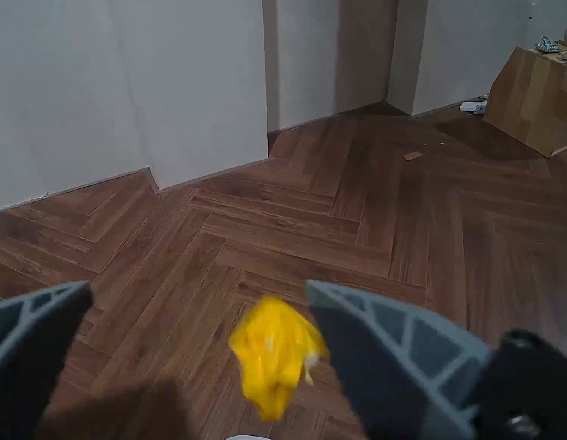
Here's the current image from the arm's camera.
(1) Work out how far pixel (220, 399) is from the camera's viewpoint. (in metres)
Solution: about 0.836 m
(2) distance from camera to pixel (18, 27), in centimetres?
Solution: about 98.8 cm
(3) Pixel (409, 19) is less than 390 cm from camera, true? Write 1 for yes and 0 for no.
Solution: 1
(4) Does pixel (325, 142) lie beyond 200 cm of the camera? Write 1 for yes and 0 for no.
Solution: 0
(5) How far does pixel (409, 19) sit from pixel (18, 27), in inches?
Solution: about 64.1 in
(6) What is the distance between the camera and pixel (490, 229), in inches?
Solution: about 49.6 in
